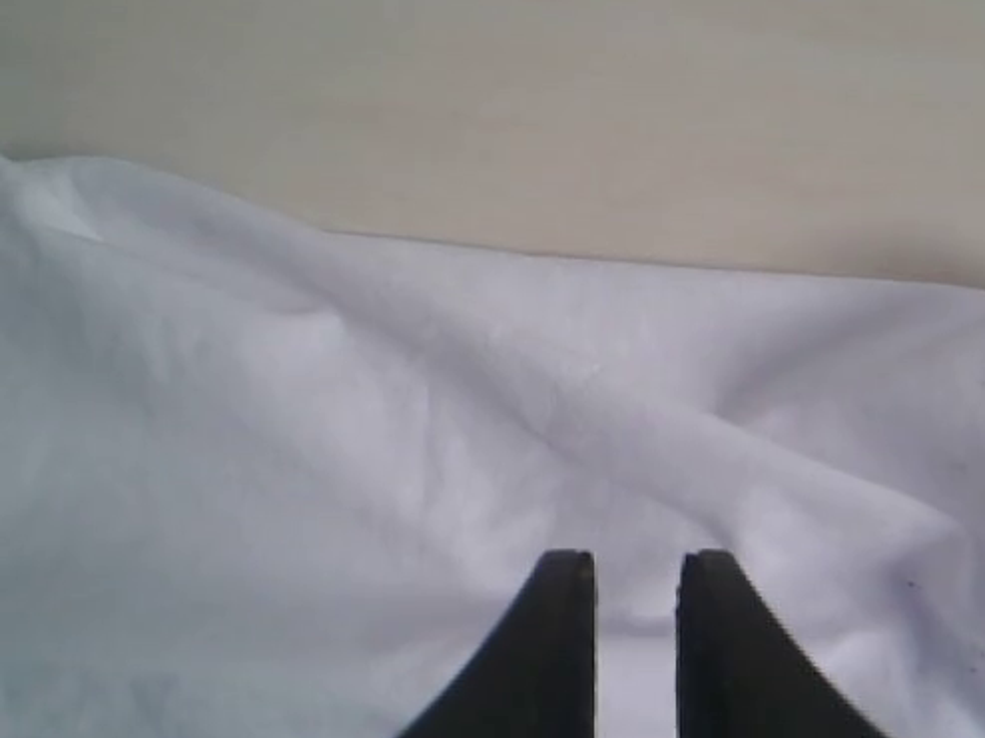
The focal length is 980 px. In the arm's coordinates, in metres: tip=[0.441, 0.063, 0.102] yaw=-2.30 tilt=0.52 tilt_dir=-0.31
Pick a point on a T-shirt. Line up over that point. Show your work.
T-shirt: at (401, 429)
Where the gripper would land: (742, 538)
Error right in the image ≈ -0.095 m
Error up in the image ≈ 0.027 m
Image right, in the arm's axes = (cos(yaw), sin(yaw)) = (cos(-2.30), sin(-2.30)) = (-0.666, -0.746)
Image up, in the arm's axes = (-sin(yaw), cos(yaw)) = (0.746, -0.666)
Move = error right · image right + error up · image up = -0.095 · (-0.666, -0.746) + 0.027 · (0.746, -0.666) = (0.083, 0.053) m
New position = tip + move = (0.441, 0.063) + (0.083, 0.053) = (0.524, 0.116) m
Length of the move = √(0.083² + 0.053²) = 0.098 m
Already lined up (within 0.02 m)? 0.098 ≥ 0.02, so no
